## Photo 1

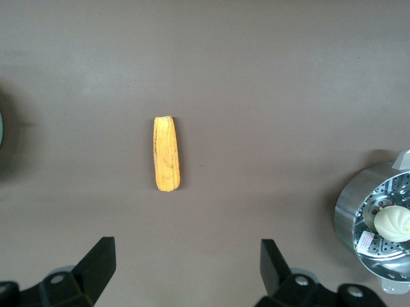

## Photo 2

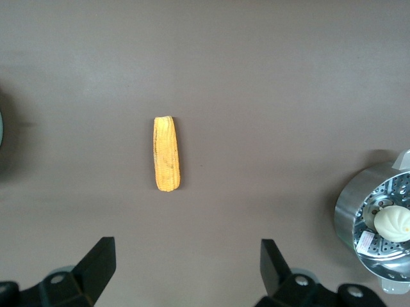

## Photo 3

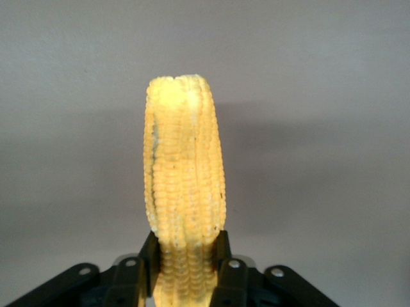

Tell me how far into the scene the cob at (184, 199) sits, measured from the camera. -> 137 millimetres
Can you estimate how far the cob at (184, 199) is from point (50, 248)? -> 246 millimetres
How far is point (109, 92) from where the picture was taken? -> 256 millimetres
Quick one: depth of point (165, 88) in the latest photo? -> 133 millimetres
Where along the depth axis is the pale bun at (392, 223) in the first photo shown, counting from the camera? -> 521 millimetres
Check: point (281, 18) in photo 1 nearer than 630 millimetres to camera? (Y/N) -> Y
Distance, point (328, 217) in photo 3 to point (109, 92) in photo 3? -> 303 millimetres
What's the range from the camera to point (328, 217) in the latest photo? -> 318 millimetres
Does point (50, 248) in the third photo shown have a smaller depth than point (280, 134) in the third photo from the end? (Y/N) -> Y
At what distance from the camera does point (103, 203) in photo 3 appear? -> 283 millimetres
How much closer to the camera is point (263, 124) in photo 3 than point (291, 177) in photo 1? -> 266 millimetres
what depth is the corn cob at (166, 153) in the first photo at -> 496 millimetres
